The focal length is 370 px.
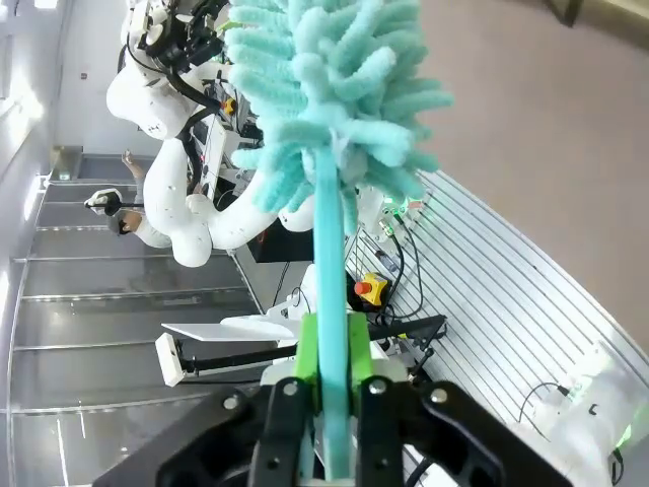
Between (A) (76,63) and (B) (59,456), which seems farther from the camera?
(A) (76,63)

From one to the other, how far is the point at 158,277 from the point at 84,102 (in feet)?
10.210

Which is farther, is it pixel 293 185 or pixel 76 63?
pixel 76 63

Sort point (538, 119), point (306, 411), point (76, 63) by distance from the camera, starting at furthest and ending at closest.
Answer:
point (76, 63), point (538, 119), point (306, 411)

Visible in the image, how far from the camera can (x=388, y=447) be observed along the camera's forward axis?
0.255 feet

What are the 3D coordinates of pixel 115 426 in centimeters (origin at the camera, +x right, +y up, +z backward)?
(-188.7, -157.7, -265.7)

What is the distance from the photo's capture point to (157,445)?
0.266 feet

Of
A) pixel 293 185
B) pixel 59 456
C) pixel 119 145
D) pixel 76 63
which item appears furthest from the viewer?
pixel 119 145

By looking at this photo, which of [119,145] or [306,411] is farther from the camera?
[119,145]

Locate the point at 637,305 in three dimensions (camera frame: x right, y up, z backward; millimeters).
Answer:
(472, -82, -403)

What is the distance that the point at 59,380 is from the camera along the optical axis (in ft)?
9.090

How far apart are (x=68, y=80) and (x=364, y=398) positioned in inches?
242.72

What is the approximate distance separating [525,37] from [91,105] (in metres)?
5.948

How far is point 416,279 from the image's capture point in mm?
776

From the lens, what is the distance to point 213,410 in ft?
0.308

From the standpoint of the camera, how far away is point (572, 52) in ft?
1.480

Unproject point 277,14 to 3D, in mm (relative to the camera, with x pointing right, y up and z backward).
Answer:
(-19, 97, -127)

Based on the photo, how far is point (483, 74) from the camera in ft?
1.990

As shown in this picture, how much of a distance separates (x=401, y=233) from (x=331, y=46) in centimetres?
72.0

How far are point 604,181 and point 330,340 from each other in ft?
1.841

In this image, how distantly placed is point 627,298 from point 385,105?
0.539 metres

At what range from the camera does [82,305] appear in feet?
11.374

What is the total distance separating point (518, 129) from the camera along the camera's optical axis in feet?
1.846
